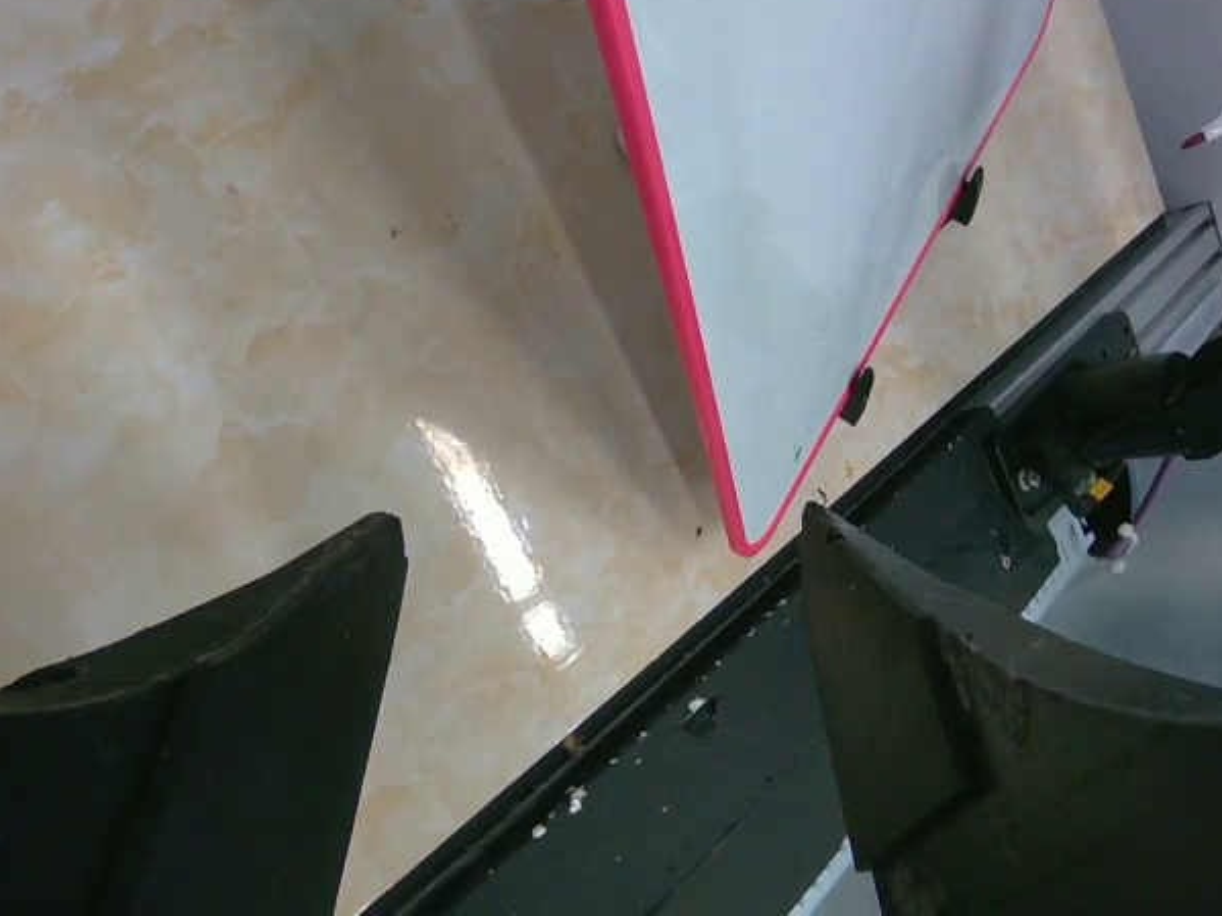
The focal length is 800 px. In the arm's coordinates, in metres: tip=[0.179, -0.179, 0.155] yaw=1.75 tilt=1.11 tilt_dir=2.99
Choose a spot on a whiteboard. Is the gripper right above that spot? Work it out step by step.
Whiteboard: pixel (815, 88)
Where the gripper would land: (372, 534)
Gap right in the picture ≈ 0.093 m
Gap up in the picture ≈ 0.131 m
Picture right, in the arm's axes = (cos(yaw), sin(yaw)) = (cos(1.75), sin(1.75)) = (-0.178, 0.984)
Picture up, in the arm's axes = (-sin(yaw), cos(yaw)) = (-0.984, -0.178)
Move = gap right × picture right + gap up × picture up = 0.093 × (-0.178, 0.984) + 0.131 × (-0.984, -0.178) = (-0.145, 0.068) m
Target = tip + move = (0.179, -0.179) + (-0.145, 0.068) = (0.034, -0.111) m
Length of the move = √((-0.145)² + 0.068²) = 0.160 m
Lined up (within 0.02 m)? 0.160 ≥ 0.02, so no
